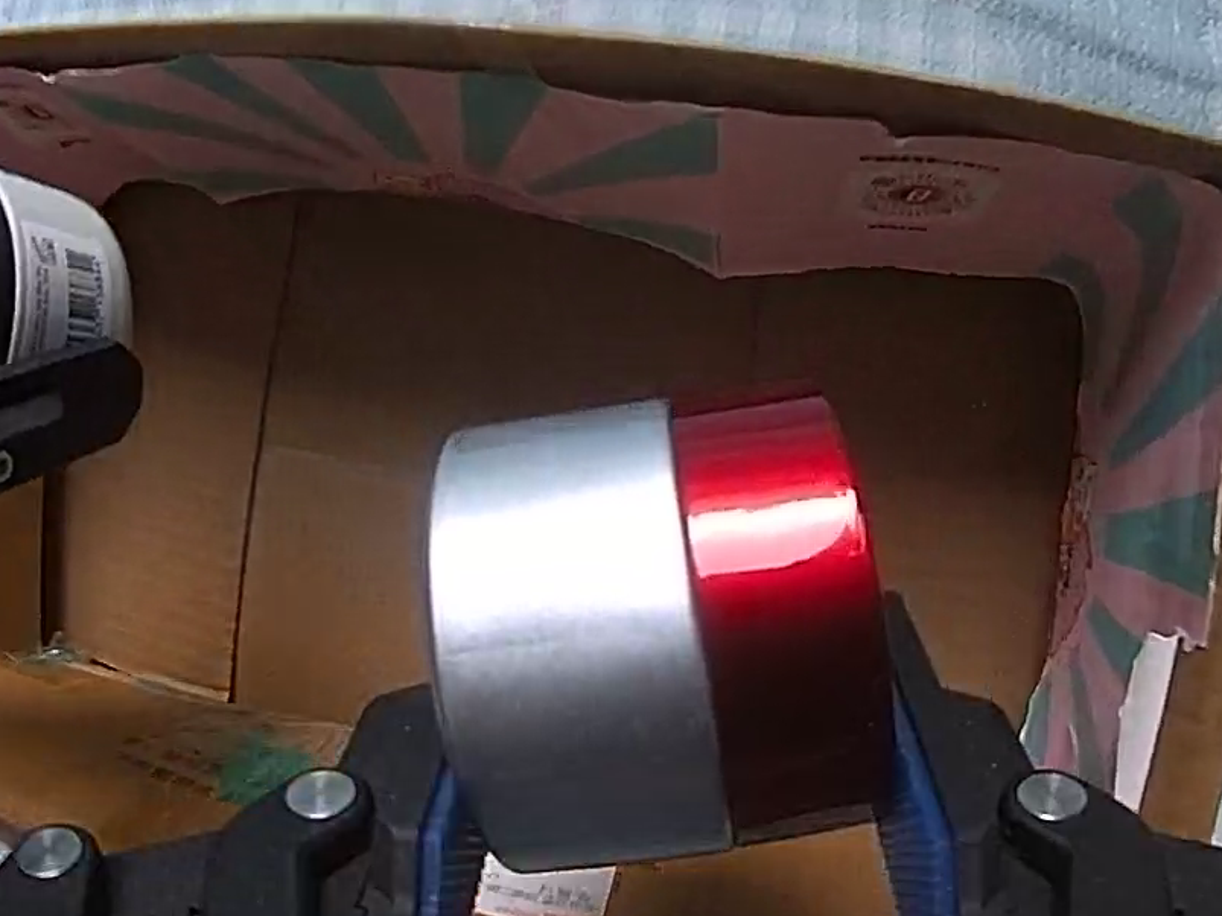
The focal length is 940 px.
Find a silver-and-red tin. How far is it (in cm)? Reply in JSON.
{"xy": [647, 606], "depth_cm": 8.3}
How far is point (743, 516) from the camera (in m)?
0.087
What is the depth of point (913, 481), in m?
0.225
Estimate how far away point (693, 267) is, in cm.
23.2
